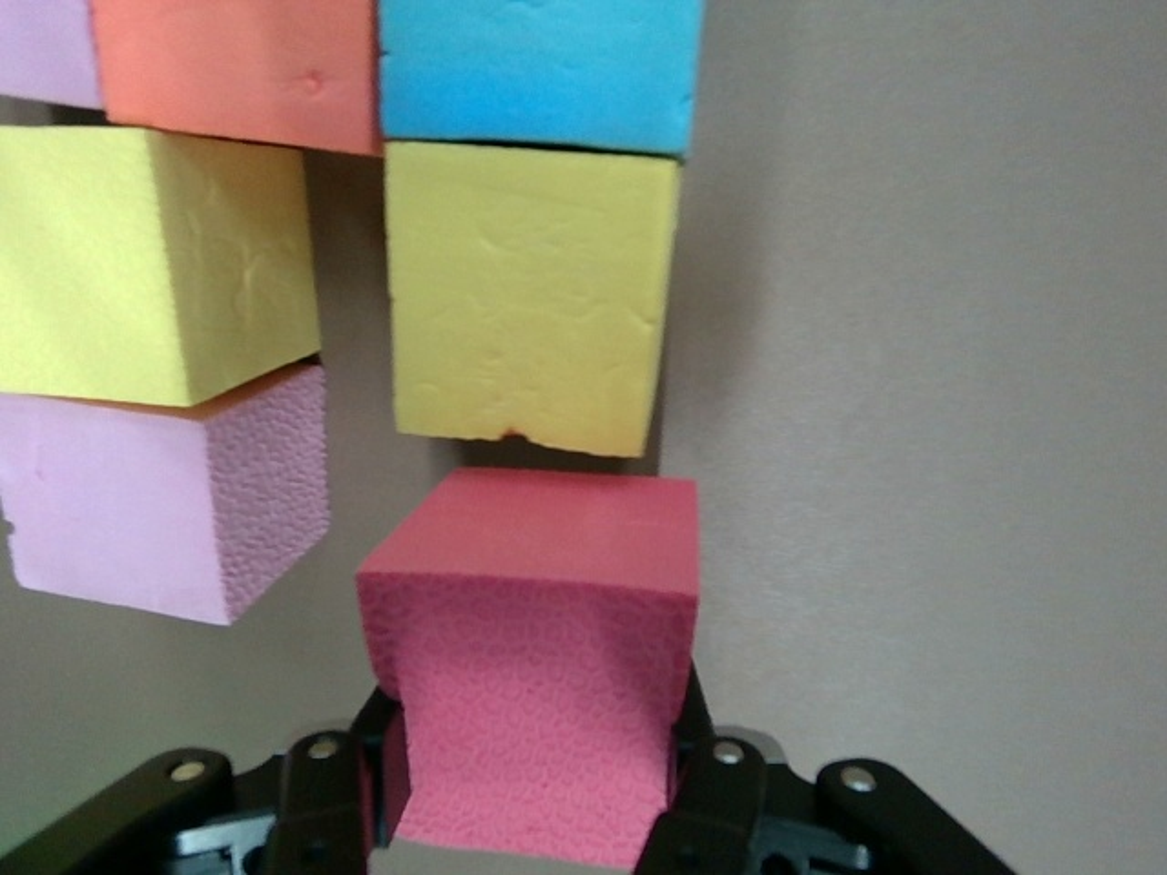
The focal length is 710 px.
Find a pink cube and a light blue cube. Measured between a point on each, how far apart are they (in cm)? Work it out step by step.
Pink cube: pixel (529, 606), depth: about 11.9 cm
Light blue cube: pixel (593, 73), depth: about 13.0 cm
Offset across the image: about 9.6 cm
Depth offset = 13.0 - 11.9 = 1.1 cm
Distance = sqrt(offset across the image^2 + depth offset^2) = sqrt(9.6^2 + 1.1^2) = 9.7 cm
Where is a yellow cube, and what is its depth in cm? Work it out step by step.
Location: (533, 254)
Opposite edges: (515, 432), (534, 150)
Apparent size = sqrt((534 - 515)^2 + (432 - 150)^2) = 283 px
Real size: about 5.9 cm
Distance from the camera = focal length * real size / apparent size = 710 * 5.9 / 283 = 14.8 cm
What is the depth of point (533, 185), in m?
0.139
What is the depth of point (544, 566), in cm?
12.2
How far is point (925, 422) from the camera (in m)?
0.203
